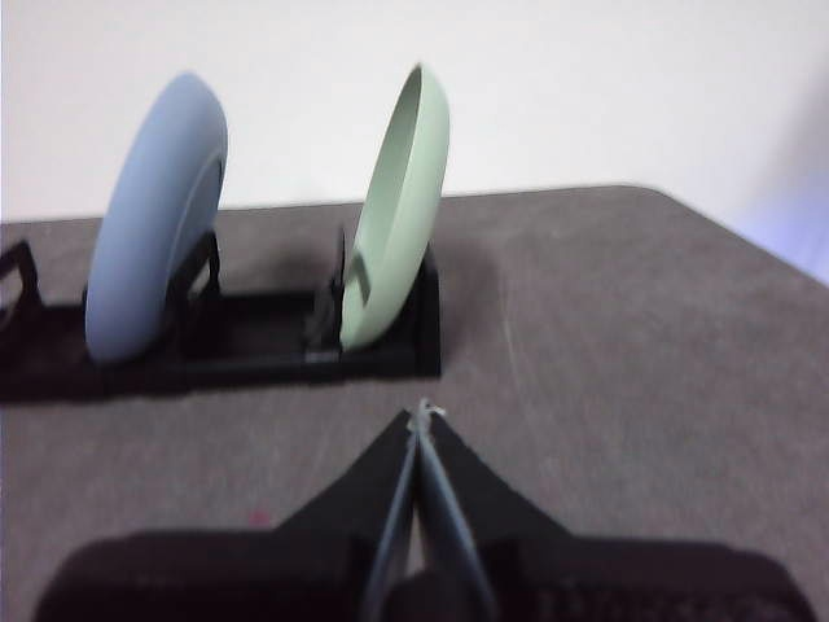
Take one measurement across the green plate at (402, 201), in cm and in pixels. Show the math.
Real span ≈ 16.8 cm
Edges: (360, 346), (437, 79)
Apparent span = √((437 − 360)² + (346 − 79)²) = 278 px
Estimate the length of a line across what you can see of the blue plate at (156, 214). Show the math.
Real span ≈ 17.5 cm
Edges: (103, 361), (209, 90)
Apparent span = √((209 − 103)² + (361 − 90)²) = 291 px
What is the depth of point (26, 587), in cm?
25.7
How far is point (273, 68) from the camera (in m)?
0.666
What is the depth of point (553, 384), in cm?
39.0
